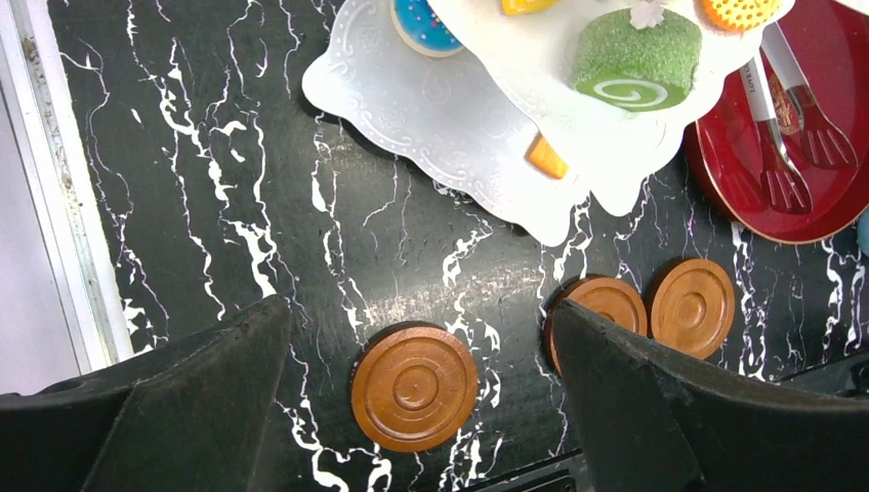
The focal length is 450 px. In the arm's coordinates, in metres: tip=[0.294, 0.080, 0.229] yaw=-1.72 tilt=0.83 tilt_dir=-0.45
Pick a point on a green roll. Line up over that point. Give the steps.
Green roll: pixel (634, 66)
Where the gripper would land: (340, 247)
Offset right in the picture ≈ 0.121 m
Offset up in the picture ≈ 0.101 m
Picture right, in the arm's axes = (cos(yaw), sin(yaw)) = (cos(-1.72), sin(-1.72)) = (-0.149, -0.989)
Picture up, in the arm's axes = (-sin(yaw), cos(yaw)) = (0.989, -0.149)
Move = offset right × picture right + offset up × picture up = 0.121 × (-0.149, -0.989) + 0.101 × (0.989, -0.149) = (0.082, -0.135) m
Goal = tip + move = (0.294, 0.080) + (0.082, -0.135) = (0.376, -0.055) m
Length of the move = √(0.082² + (-0.135)²) = 0.158 m
Lined up to begin with (within 0.02 m)? 0.158 ≥ 0.02, so no
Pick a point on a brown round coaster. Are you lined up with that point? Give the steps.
Brown round coaster: pixel (414, 378)
Where the gripper would land: (340, 247)
Offset right in the picture ≈ 0.059 m
Offset up in the picture ≈ -0.112 m
Picture right, in the arm's axes = (cos(yaw), sin(yaw)) = (cos(-1.72), sin(-1.72)) = (-0.149, -0.989)
Picture up, in the arm's axes = (-sin(yaw), cos(yaw)) = (0.989, -0.149)
Move = offset right × picture right + offset up × picture up = 0.059 × (-0.149, -0.989) + (-0.112) × (0.989, -0.149) = (-0.120, -0.042) m
Goal = tip + move = (0.294, 0.080) + (-0.120, -0.042) = (0.174, 0.038) m
Length of the move = √((-0.120)² + (-0.042)²) = 0.127 m
Lined up (within 0.02 m)? 0.127 ≥ 0.02, so no
